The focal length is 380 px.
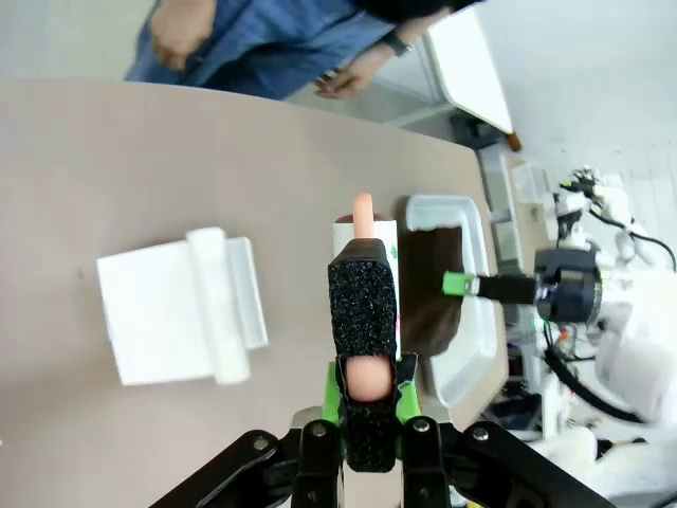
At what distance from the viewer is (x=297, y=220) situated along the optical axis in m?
0.43

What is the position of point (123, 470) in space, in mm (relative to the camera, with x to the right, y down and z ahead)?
(-178, 174, 249)

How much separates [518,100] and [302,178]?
3784 millimetres

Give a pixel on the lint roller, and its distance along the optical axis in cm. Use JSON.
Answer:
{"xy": [365, 224], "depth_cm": 14.8}

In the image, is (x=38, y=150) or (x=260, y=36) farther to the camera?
(x=260, y=36)

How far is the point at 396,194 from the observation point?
0.60 metres

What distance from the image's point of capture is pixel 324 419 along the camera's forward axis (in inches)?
4.32

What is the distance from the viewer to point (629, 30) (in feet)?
6.76

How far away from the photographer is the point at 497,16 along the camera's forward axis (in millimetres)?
2408

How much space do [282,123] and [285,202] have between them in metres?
0.10

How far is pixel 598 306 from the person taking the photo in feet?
1.19

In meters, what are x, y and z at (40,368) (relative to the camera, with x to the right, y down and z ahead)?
(-0.223, 0.082, 0.217)

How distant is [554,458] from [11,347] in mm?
957

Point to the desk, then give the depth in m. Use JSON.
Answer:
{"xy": [127, 160], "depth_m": 0.291}

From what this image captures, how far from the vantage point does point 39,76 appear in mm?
850

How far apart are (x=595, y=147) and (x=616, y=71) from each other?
798 millimetres

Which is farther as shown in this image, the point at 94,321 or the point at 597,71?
the point at 597,71

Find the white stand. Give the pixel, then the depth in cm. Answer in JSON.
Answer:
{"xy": [180, 316], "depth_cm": 26.4}

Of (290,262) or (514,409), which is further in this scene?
(514,409)

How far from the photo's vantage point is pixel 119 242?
28.1cm

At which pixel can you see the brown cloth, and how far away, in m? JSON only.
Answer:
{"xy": [432, 287], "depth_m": 0.420}

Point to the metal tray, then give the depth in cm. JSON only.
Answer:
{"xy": [436, 207], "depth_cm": 69.3}
